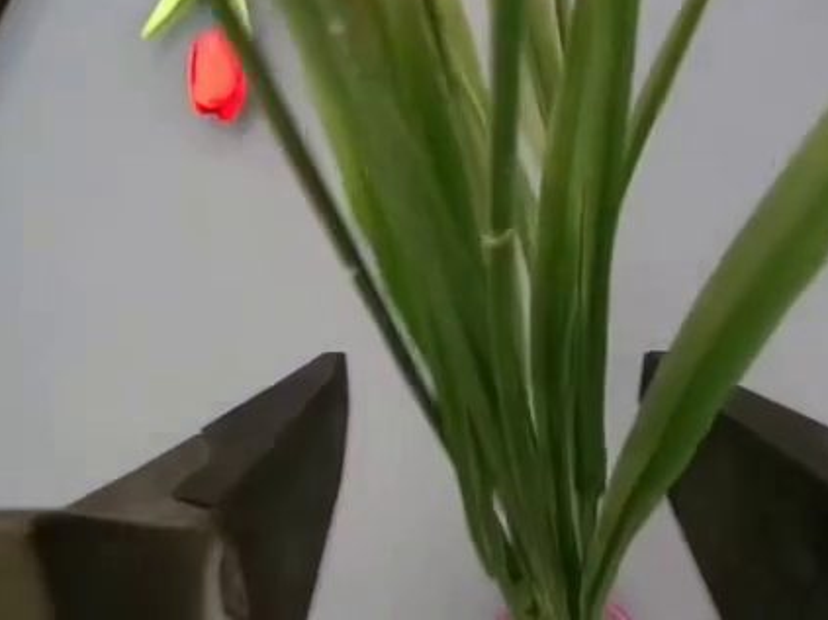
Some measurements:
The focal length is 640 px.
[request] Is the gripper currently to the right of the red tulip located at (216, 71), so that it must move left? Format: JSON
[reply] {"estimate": true}
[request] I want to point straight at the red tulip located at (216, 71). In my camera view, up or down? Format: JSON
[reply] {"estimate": "up"}
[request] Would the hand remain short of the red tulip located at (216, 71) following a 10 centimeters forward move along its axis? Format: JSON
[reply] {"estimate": true}
